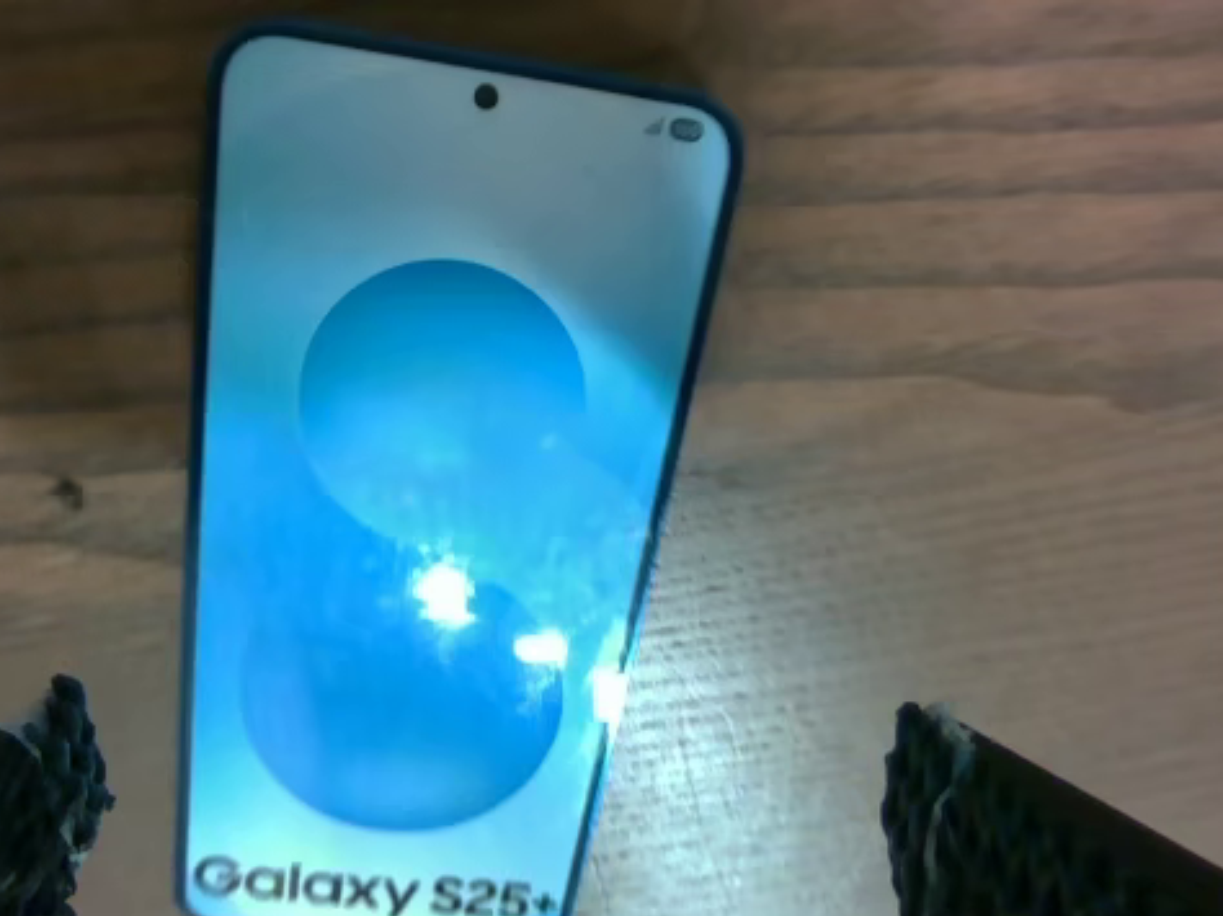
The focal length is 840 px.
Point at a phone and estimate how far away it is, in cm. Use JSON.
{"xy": [470, 205], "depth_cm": 11.8}
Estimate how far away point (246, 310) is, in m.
0.121
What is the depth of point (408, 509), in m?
0.131
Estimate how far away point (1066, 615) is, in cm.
15.8
